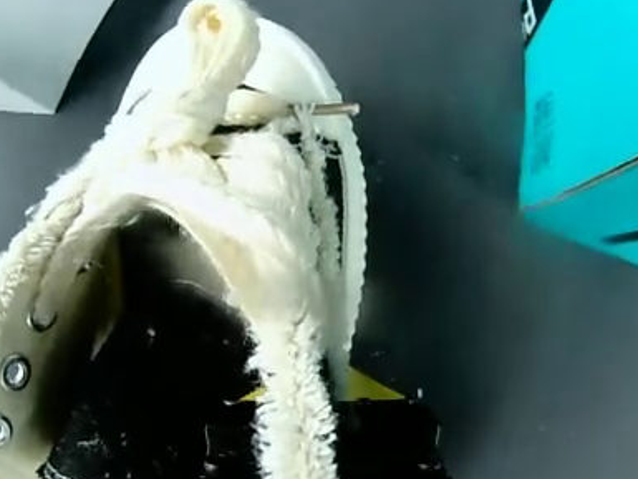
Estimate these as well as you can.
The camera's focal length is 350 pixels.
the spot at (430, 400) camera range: 7.2 inches.
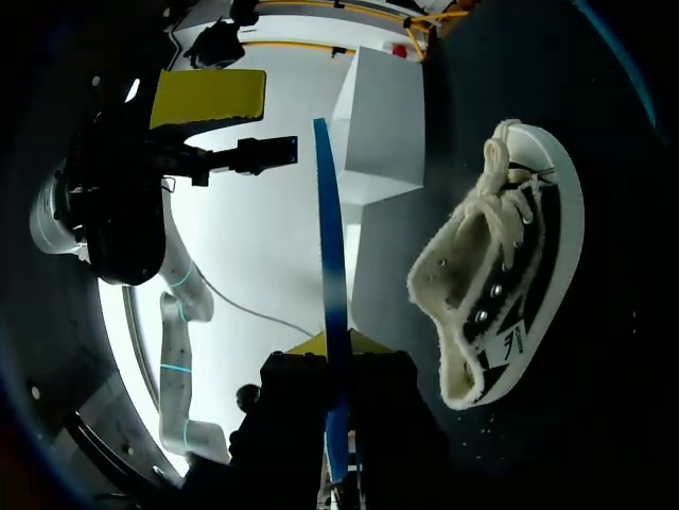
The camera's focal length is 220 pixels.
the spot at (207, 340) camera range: 55.0 inches.
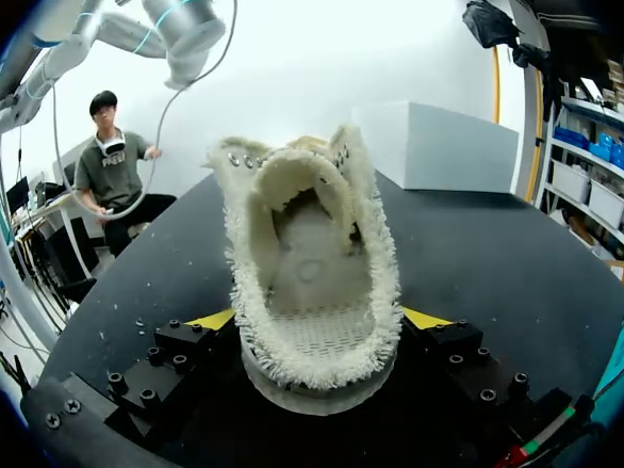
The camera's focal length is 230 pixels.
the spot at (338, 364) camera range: 2.6 inches.
